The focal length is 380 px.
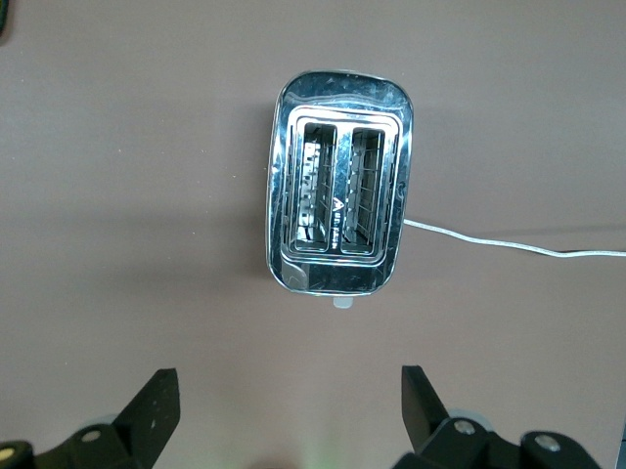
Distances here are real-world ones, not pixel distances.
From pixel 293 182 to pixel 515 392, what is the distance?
0.59m

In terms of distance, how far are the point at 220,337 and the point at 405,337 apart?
31.4 centimetres

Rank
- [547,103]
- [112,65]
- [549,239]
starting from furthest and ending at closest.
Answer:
[549,239] → [547,103] → [112,65]

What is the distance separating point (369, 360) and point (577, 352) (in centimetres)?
38.3

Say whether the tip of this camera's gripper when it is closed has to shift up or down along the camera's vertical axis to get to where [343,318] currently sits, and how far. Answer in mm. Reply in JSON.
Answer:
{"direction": "down", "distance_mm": 78}

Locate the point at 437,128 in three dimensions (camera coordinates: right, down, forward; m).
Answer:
(0.190, -0.168, 0.587)

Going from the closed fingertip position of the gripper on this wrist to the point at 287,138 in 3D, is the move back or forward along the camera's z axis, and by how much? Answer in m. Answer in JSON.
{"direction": "forward", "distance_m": 0.237}

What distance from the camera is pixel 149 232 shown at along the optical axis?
58.5 cm

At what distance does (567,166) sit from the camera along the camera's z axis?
0.61 meters

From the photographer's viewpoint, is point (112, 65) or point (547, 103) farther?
point (547, 103)

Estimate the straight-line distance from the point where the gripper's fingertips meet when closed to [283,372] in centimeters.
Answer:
51.9

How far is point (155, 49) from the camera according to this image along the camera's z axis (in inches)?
21.20

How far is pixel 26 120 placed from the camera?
1.775 feet

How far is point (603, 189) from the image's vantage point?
62.4 centimetres

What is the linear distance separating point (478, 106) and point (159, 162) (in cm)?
49.6

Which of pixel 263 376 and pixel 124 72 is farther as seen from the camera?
pixel 263 376

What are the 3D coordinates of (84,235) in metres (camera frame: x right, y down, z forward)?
(-0.354, 0.000, 0.578)

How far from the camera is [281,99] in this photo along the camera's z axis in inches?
15.58

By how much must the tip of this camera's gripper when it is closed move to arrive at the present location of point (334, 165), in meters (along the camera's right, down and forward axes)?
(0.031, -0.136, 0.244)

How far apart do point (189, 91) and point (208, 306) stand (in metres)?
0.33

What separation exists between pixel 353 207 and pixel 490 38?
337 mm

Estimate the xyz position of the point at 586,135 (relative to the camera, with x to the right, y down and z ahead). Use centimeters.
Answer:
(43.7, -16.3, 60.4)

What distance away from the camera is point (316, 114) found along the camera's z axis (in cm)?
39.8

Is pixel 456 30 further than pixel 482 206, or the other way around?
pixel 482 206

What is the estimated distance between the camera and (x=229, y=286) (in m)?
0.61

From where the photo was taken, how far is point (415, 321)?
0.65 m

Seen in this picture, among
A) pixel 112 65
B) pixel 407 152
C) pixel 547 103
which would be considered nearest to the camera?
pixel 407 152
